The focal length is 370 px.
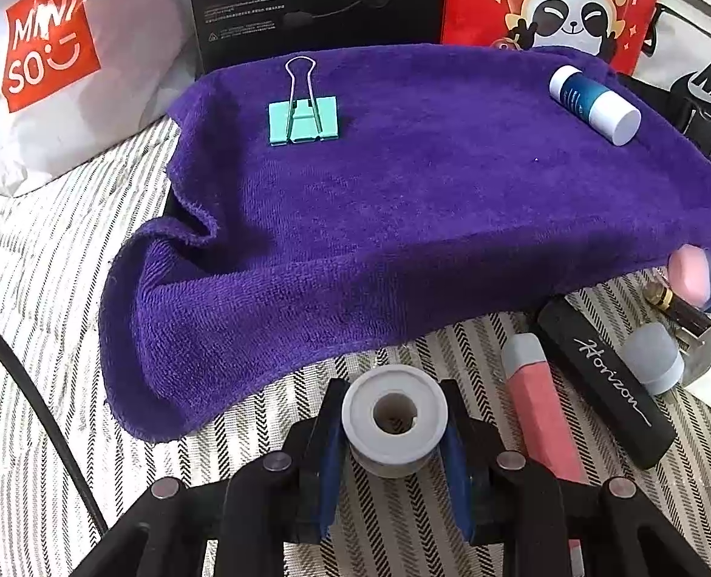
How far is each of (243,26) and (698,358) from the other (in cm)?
36.4

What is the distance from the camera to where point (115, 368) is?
107 mm

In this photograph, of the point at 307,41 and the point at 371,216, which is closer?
the point at 371,216

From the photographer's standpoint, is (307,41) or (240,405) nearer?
(240,405)

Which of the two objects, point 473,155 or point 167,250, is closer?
point 167,250

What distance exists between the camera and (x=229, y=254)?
14.8 centimetres

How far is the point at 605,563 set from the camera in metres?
0.043

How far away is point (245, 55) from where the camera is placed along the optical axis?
10.16 inches

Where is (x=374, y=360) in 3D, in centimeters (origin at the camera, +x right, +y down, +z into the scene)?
(0.7, 2.6, 13.4)

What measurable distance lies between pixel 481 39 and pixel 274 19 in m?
0.175

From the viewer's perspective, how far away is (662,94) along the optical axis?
259mm

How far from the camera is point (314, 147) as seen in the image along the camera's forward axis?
20.7 cm

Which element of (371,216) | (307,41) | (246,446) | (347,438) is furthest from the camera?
(307,41)

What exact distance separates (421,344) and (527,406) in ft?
0.150

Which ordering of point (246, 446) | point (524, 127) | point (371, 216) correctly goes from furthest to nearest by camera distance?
point (524, 127) → point (371, 216) → point (246, 446)

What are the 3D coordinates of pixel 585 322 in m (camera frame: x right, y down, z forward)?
(0.089, 0.013, 0.126)

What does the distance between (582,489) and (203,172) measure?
18.7 cm

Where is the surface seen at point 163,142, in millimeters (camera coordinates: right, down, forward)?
(-149, -110, 243)

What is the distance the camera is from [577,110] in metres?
0.227

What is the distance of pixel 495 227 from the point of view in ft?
0.538

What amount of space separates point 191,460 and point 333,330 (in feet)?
0.232

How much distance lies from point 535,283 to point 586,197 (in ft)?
0.307

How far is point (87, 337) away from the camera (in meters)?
0.147
